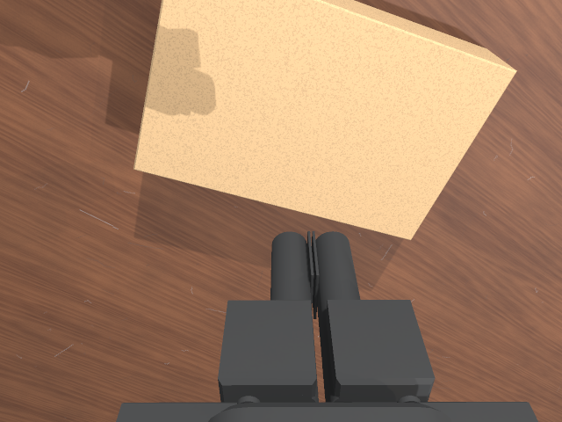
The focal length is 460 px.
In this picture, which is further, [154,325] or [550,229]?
[154,325]

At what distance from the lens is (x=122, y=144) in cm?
26.8

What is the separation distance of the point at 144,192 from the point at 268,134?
10.3 cm

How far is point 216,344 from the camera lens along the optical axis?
0.37 metres

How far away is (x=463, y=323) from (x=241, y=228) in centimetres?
20.0

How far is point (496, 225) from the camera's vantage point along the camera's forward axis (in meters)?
0.31

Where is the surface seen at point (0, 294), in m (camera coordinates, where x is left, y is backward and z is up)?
(0.205, -0.335, -0.061)

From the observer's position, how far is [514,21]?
9.24 inches

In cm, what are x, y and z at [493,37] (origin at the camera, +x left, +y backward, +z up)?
(-11.1, -23.9, 9.1)

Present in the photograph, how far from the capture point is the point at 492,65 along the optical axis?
8.26 inches

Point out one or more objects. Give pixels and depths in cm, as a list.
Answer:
- box (314,106): 21.9 cm

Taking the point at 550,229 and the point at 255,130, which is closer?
the point at 255,130

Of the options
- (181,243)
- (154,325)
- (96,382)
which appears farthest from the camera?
(96,382)

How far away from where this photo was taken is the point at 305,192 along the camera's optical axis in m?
0.25

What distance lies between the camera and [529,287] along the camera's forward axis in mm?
347

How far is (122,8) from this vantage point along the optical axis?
0.23 metres

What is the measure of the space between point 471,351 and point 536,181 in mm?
169

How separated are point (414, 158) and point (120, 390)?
0.33 m
